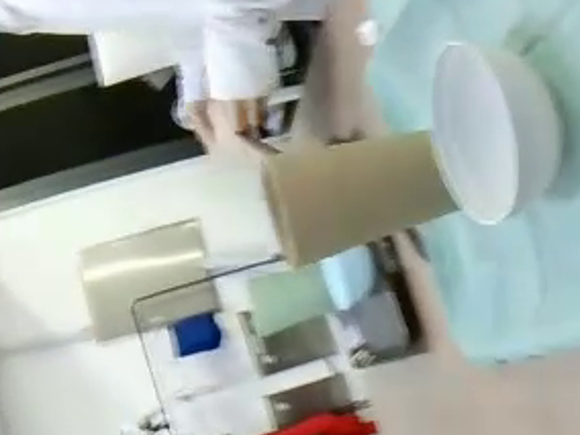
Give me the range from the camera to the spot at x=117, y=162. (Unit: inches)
Roughly 194.0 in.

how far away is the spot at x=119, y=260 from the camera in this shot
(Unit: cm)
It's about 478.4 cm away.

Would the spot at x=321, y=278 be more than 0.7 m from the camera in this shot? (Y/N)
Y

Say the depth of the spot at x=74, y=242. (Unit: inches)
Maybe 188.9 in.

